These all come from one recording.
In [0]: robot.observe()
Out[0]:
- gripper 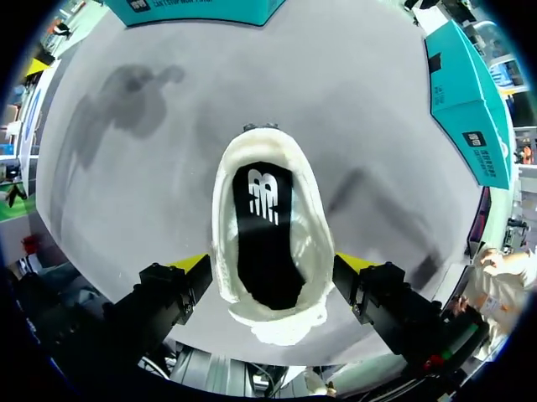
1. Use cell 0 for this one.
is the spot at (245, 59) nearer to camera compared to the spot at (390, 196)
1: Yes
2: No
1
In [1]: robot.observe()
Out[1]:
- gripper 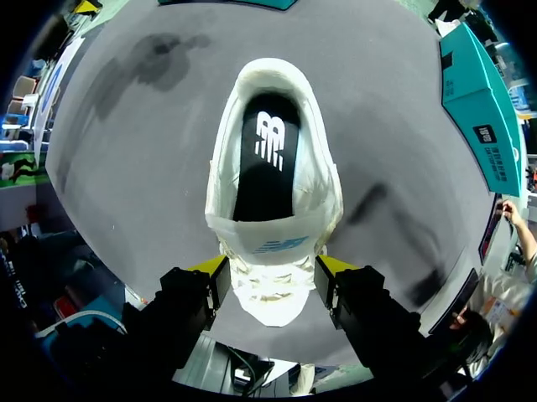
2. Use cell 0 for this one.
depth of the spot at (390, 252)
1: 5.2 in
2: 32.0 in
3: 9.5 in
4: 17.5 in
3
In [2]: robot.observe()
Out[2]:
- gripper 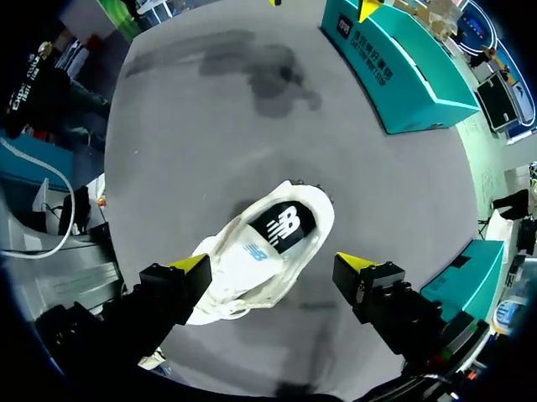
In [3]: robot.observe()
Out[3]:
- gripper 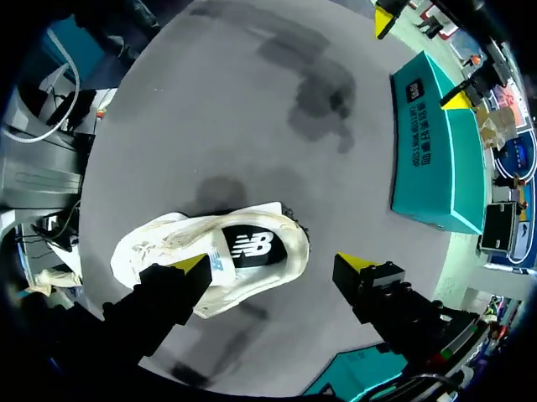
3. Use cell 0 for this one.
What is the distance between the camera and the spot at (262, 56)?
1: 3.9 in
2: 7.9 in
2
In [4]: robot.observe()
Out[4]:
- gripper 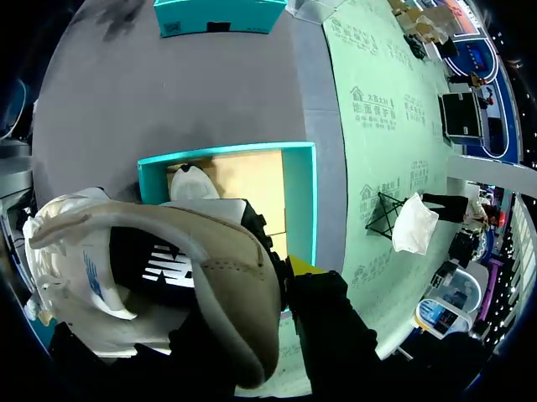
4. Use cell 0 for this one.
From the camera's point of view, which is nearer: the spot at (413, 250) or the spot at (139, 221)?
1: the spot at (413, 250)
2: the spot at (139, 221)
2
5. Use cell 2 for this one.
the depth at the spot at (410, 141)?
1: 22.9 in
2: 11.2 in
2
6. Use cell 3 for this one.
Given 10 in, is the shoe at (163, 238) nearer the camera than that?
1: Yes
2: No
1
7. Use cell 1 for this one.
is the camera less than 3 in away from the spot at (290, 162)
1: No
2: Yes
1
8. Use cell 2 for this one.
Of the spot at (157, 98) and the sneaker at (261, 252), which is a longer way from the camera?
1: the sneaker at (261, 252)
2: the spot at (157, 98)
2
